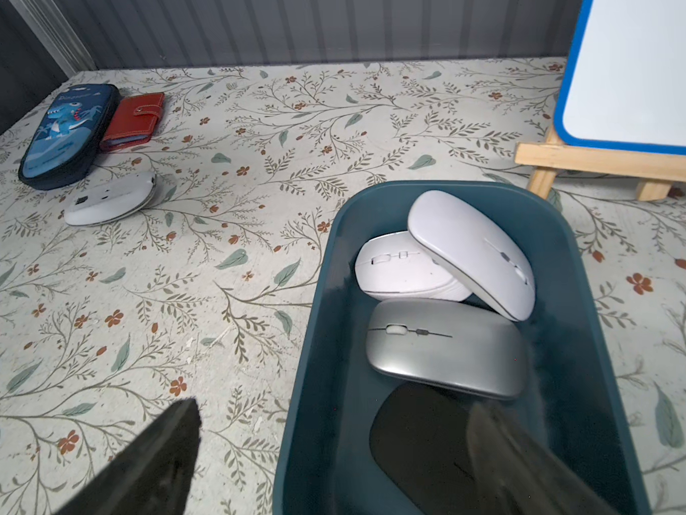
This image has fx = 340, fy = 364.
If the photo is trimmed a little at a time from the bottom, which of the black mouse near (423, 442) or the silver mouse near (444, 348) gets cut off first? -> the black mouse
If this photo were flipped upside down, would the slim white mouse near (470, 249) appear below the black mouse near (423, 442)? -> yes
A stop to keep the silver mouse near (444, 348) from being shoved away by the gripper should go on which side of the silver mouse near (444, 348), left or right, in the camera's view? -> right
